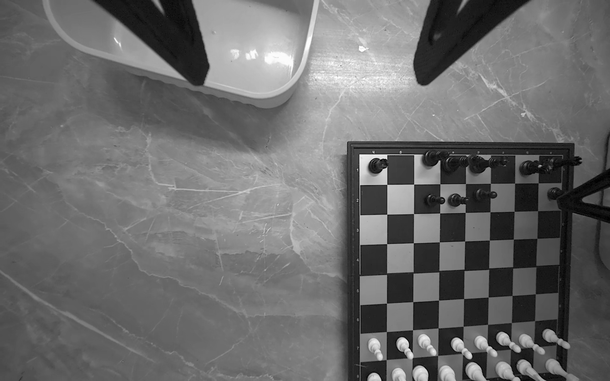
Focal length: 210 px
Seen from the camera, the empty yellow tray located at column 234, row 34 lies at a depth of 265 mm.
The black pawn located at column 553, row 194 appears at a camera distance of 290 mm.
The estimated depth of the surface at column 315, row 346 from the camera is 293 mm.
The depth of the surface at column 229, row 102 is 271 mm.
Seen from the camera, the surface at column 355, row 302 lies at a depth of 274 mm.
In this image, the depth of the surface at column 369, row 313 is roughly 276 mm.
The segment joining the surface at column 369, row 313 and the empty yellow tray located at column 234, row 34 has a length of 371 mm.
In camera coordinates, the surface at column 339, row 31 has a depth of 280 mm.
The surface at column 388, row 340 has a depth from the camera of 280 mm.
